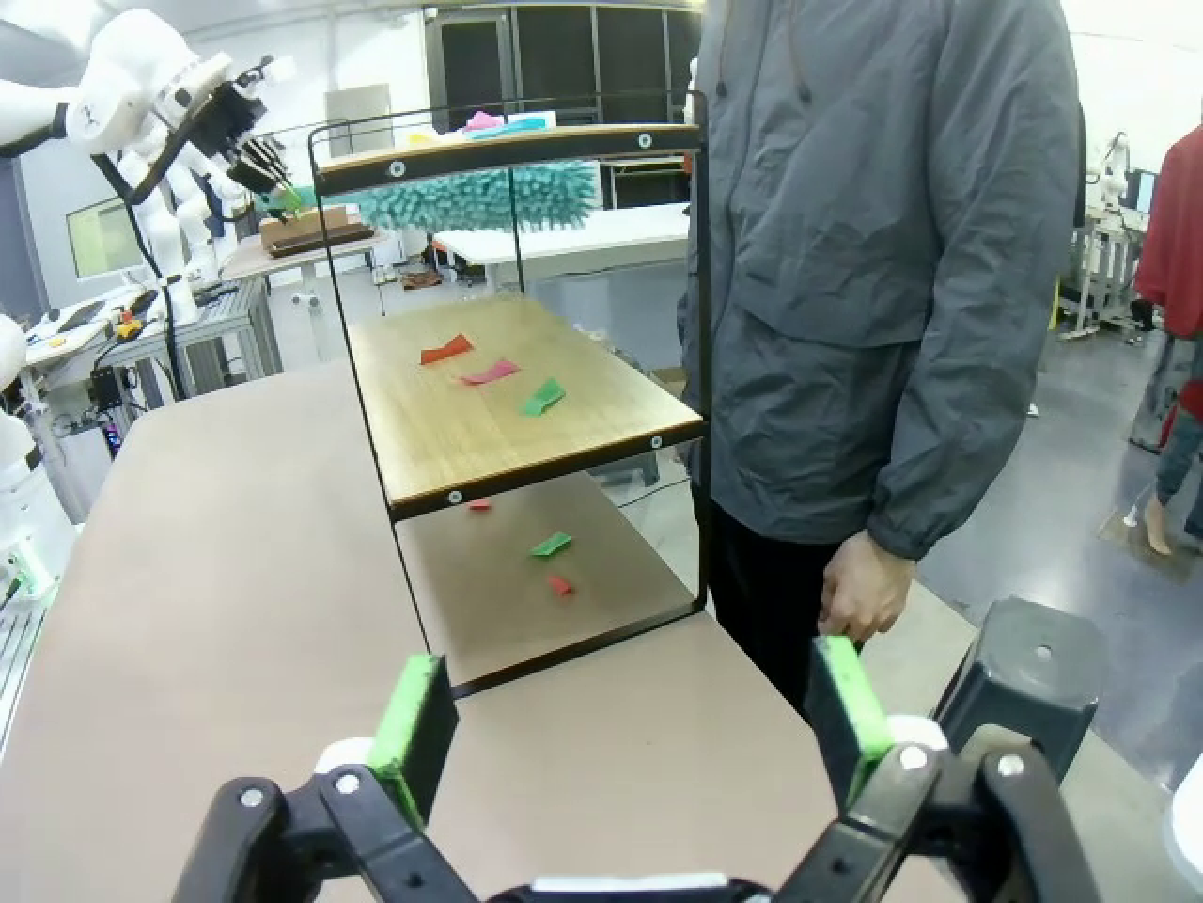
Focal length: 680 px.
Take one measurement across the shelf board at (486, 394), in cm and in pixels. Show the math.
Actual size ≈ 20.0 cm
Edge pixels: (369, 424), (621, 361)
Size in the image = √((621 - 369)² + (424 - 361)²) = 260 px
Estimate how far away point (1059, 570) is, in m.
1.669
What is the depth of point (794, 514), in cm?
60.8
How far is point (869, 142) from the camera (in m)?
0.433
